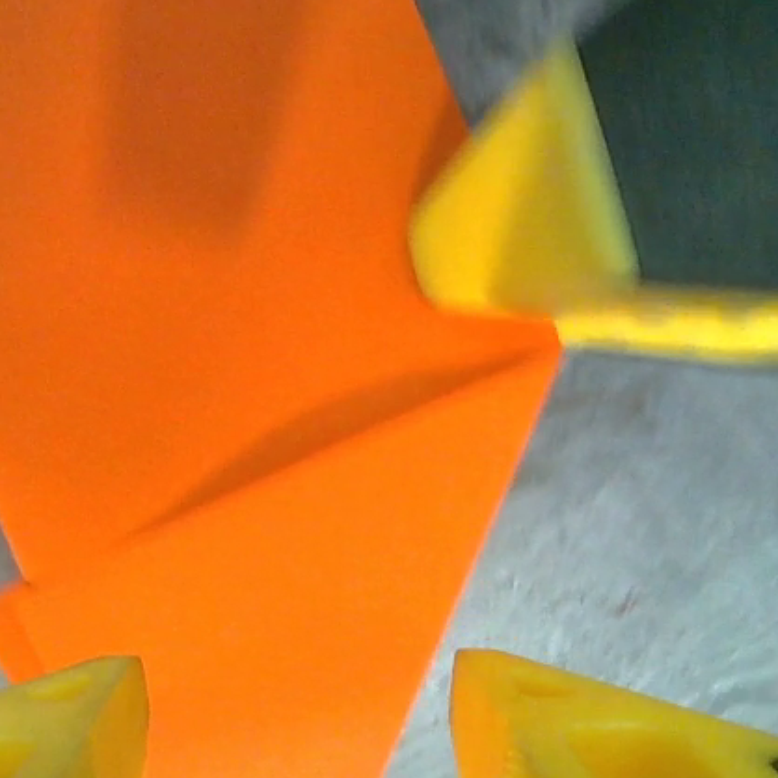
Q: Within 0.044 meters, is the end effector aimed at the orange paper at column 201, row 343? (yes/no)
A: yes
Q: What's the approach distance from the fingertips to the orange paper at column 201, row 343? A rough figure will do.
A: 5 centimeters
